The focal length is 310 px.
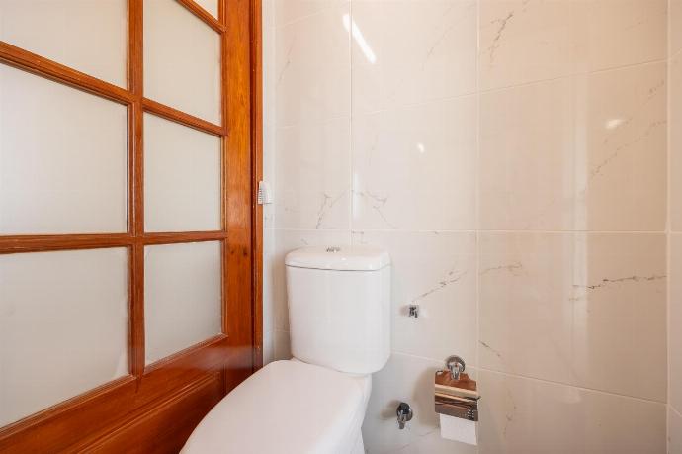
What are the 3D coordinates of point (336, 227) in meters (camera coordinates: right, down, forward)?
(-0.02, 0.00, 1.09)

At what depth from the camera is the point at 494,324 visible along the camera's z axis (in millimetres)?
875

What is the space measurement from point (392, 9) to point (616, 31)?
1.98 ft

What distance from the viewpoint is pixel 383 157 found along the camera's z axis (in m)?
1.01

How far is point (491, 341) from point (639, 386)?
329mm

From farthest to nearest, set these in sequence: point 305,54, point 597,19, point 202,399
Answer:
point 305,54 > point 202,399 > point 597,19

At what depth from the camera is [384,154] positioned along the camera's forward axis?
3.31 feet

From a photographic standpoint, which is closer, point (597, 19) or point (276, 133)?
point (597, 19)

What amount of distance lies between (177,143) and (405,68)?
737 millimetres

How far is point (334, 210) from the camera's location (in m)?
1.09

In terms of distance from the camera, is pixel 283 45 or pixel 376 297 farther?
pixel 283 45

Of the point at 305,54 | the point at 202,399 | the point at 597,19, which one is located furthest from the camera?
the point at 305,54

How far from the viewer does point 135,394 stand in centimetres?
76

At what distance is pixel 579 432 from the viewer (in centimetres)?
79

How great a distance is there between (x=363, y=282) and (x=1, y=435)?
0.79m

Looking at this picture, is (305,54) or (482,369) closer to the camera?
(482,369)

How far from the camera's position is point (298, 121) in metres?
1.15

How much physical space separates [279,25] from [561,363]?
4.81ft

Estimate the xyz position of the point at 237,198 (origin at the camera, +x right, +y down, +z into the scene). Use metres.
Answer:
(-0.36, -0.10, 1.07)

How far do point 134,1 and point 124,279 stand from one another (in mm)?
695

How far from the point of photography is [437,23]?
929 millimetres

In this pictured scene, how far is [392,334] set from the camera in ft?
3.31

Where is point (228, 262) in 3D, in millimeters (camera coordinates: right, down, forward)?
(-379, 120, 1031)
